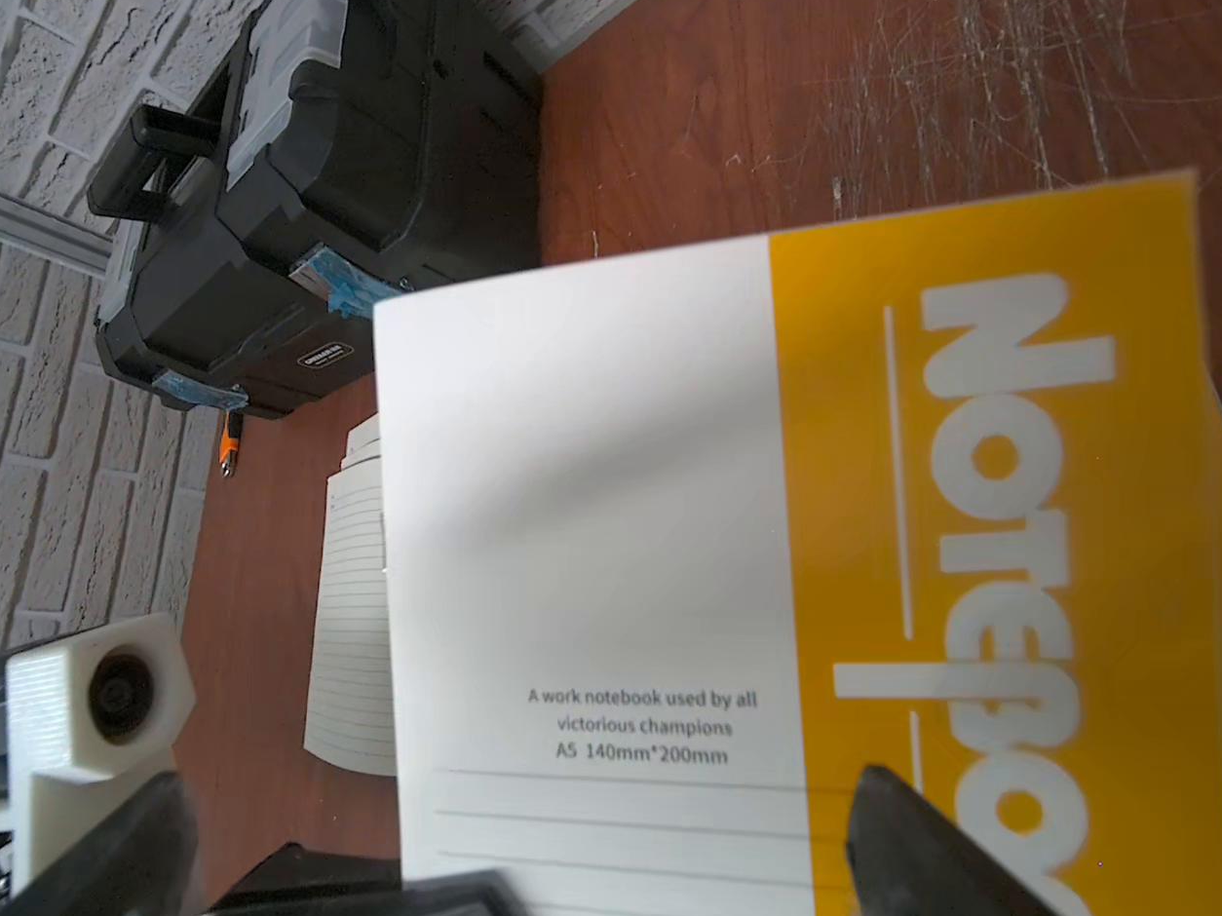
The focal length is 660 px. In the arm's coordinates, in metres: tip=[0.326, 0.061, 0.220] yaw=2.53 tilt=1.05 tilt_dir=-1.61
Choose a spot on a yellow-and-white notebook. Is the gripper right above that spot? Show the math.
Yellow-and-white notebook: at (584, 490)
Spot straight below the gripper: (692, 785)
Offset right in the picture ≈ -0.008 m
Offset up in the picture ≈ 0.052 m
Picture right, in the arm's axes = (cos(yaw), sin(yaw)) = (cos(2.53), sin(2.53)) = (-0.819, 0.574)
Picture up, in the arm's axes = (-sin(yaw), cos(yaw)) = (-0.574, -0.819)
Move = offset right × picture right + offset up × picture up = -0.008 × (-0.819, 0.574) + 0.052 × (-0.574, -0.819) = (-0.023, -0.047) m
Goal = tip + move = (0.326, 0.061) + (-0.023, -0.047) = (0.303, 0.014) m
Distance to move = √((-0.023)² + (-0.047)²) = 0.052 m
Lined up (within 0.02 m)? 0.052 ≥ 0.02, so no
